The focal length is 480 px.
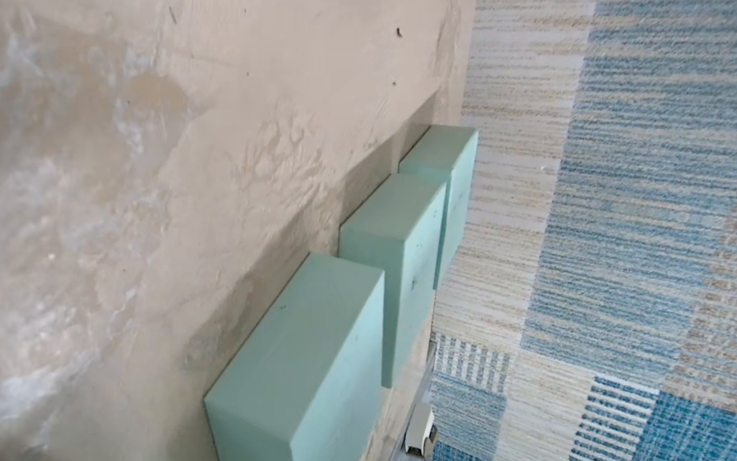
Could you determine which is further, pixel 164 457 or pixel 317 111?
pixel 317 111

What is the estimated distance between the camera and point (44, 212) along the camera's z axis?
8.6 centimetres

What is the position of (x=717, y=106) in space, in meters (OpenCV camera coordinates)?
(0.290, -0.101, 0.520)

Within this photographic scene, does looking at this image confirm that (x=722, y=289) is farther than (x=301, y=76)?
Yes

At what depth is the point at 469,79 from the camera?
0.57m

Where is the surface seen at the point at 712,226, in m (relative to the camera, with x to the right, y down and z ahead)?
(0.310, -0.002, 0.559)

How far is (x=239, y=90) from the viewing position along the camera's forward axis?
14.6 centimetres

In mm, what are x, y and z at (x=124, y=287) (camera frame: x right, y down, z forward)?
(-62, 14, 112)

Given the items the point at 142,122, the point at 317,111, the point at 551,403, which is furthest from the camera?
the point at 551,403

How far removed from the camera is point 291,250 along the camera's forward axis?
0.679ft

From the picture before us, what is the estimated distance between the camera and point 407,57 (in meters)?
0.31

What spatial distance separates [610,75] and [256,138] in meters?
0.47

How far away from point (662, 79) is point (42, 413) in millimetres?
564

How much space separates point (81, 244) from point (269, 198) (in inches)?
3.43

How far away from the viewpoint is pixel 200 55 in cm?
12.5

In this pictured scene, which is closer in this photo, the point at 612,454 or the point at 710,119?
the point at 710,119

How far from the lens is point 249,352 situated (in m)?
0.18

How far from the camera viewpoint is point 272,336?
18.6cm

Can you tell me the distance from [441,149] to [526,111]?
0.801 ft

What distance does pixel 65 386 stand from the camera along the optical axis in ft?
0.32

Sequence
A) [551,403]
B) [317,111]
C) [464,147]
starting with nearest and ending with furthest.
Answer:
[317,111], [464,147], [551,403]

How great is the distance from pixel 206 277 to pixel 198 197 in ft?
0.09

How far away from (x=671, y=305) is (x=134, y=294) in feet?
1.99
